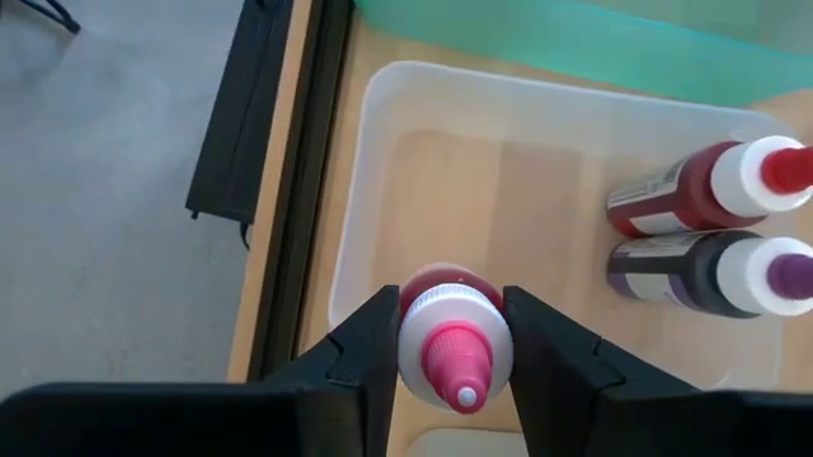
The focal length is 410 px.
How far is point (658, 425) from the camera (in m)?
0.046
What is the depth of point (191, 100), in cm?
111.0
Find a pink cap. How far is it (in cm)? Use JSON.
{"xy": [459, 361], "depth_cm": 8.0}
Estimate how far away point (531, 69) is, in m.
0.244
